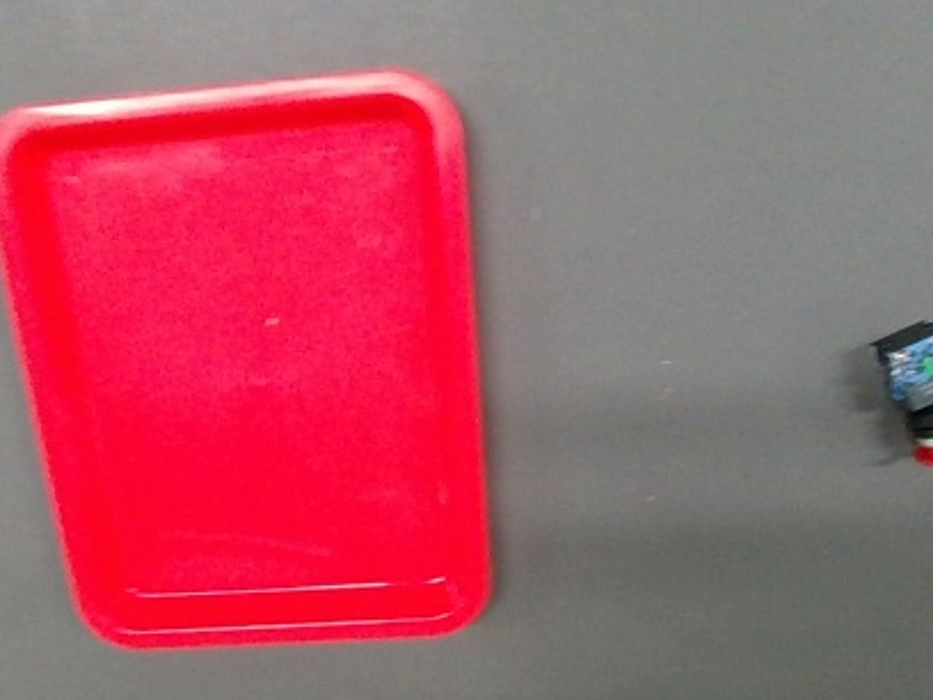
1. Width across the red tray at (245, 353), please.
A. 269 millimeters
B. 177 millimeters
A
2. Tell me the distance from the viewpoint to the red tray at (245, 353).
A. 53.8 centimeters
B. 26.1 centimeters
A
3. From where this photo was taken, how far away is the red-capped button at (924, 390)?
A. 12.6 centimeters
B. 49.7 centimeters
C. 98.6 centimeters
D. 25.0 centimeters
B
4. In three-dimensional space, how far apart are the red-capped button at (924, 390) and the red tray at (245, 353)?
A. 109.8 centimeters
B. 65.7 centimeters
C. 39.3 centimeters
C
